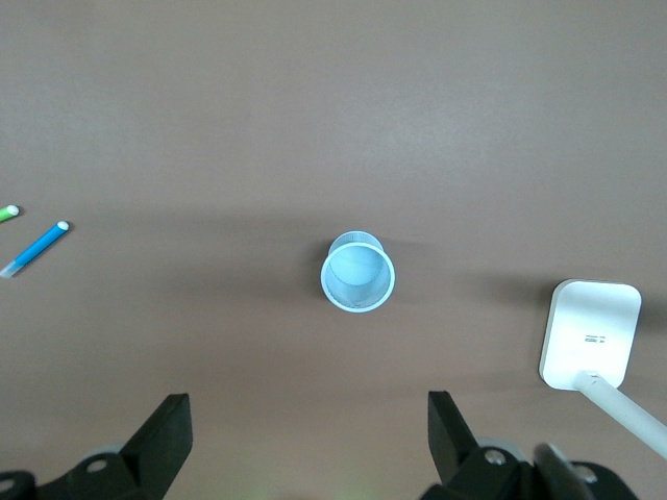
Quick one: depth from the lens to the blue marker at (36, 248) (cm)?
59.2 cm
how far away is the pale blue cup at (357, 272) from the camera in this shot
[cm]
58.7 cm
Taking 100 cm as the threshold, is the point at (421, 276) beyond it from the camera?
no
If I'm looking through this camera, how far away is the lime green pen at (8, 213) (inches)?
22.8 in
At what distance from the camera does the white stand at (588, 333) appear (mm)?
582 mm
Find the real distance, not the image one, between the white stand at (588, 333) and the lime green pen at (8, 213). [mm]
860 mm
